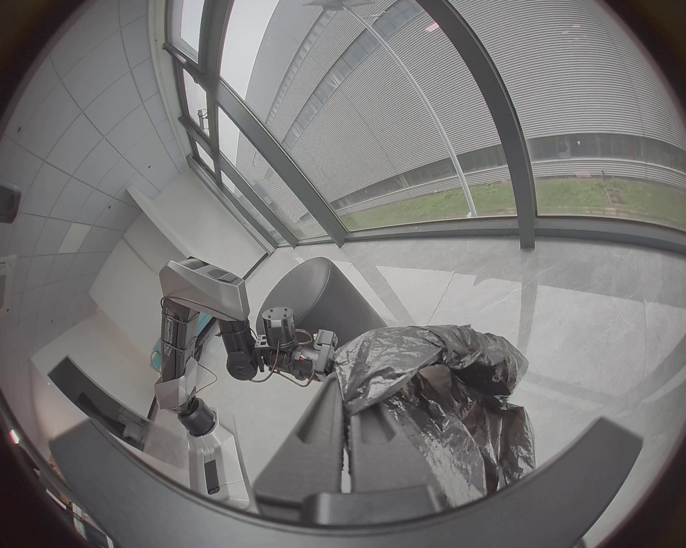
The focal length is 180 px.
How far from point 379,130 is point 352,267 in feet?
2.972

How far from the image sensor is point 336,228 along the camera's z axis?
5.415 feet

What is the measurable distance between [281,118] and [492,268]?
1.506 m

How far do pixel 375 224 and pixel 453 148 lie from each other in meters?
0.817

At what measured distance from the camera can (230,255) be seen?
4.607m

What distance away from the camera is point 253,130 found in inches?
45.42

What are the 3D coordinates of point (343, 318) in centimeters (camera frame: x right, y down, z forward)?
(0.3, 10.4, 43.7)

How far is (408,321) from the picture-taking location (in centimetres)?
74.4

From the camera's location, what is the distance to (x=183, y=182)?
3.724 metres

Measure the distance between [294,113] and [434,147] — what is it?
2.861 ft

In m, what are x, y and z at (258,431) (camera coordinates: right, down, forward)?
(-0.497, 0.923, 0.830)

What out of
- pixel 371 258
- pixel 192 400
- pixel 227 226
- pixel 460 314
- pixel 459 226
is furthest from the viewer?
pixel 227 226

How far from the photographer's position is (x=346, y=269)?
1422 mm

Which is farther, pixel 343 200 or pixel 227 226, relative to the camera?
pixel 227 226

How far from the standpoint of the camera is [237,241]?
4.608 metres

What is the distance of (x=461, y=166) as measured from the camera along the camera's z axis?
62.8cm

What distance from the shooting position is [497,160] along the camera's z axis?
0.502 meters

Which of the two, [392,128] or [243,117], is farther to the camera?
[243,117]

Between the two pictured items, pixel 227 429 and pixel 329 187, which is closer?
pixel 227 429

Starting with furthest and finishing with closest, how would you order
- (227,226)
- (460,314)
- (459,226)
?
(227,226)
(459,226)
(460,314)

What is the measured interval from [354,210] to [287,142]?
2.433 ft

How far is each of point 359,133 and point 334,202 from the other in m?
0.684

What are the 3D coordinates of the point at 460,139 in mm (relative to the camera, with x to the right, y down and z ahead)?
(460, -527, 542)
